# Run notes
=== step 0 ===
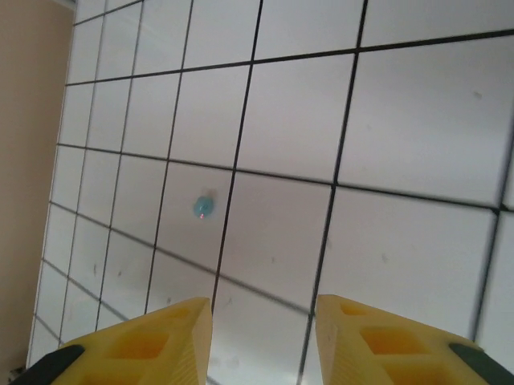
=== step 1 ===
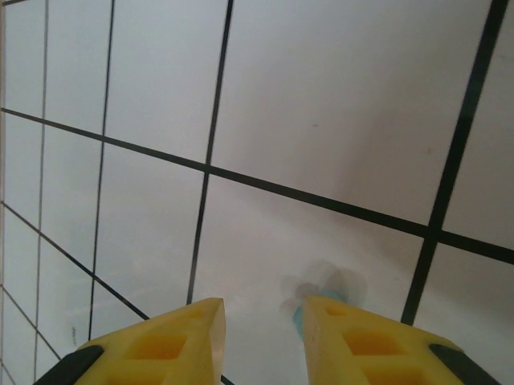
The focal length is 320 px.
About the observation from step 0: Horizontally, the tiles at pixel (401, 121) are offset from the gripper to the right.
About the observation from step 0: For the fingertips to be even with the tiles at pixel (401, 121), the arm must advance 14.3 centimetres.
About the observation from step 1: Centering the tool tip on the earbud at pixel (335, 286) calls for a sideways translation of 2.7 centimetres right.
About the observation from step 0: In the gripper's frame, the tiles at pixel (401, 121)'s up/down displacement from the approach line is 2.3 centimetres up.
